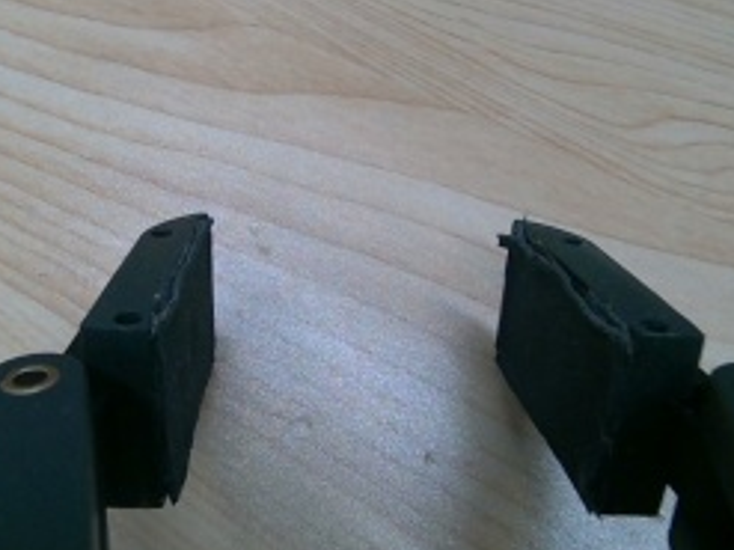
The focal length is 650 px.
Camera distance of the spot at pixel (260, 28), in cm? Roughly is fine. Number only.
15
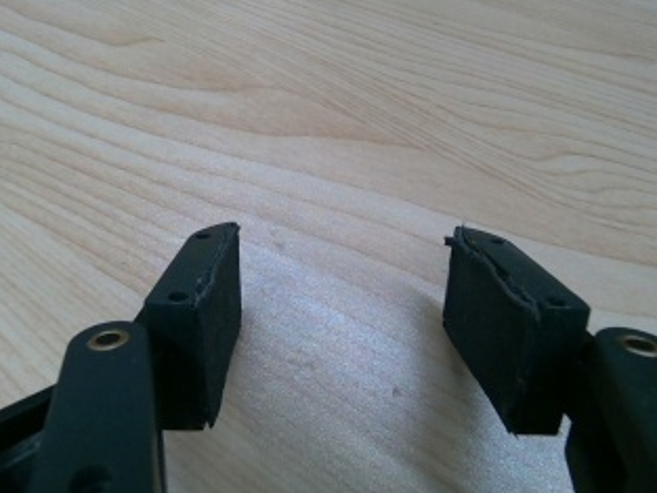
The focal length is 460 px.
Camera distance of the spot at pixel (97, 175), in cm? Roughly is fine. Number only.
13
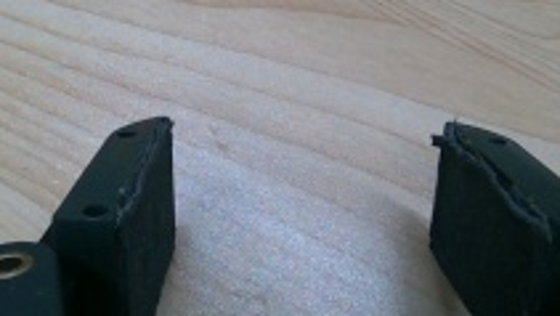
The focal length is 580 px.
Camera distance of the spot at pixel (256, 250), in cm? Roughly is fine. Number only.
11
